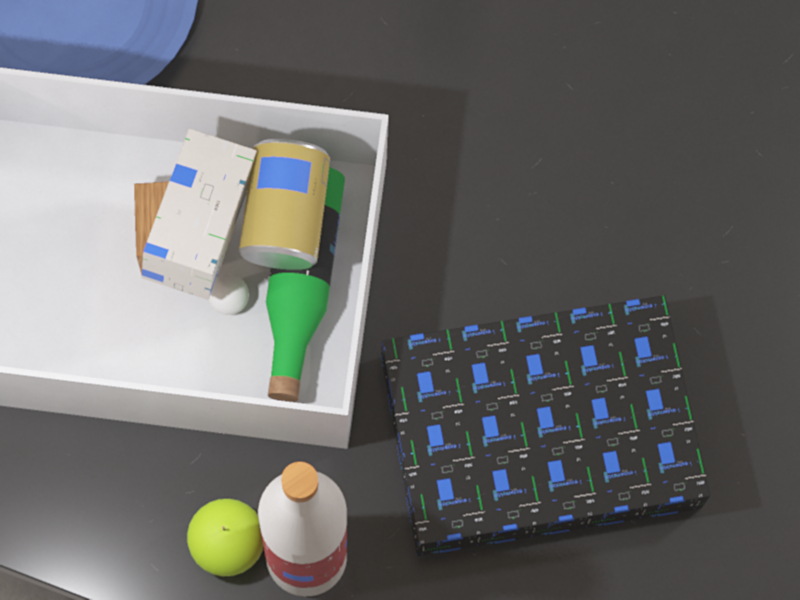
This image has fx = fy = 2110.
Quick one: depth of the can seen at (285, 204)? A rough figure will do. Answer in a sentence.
The depth is 2.0 m.
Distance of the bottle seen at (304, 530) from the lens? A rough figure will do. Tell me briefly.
Approximately 1.8 m.
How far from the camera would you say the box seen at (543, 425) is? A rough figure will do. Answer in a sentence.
The depth is 2.0 m.
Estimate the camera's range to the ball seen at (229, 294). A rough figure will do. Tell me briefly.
2.0 m from the camera.
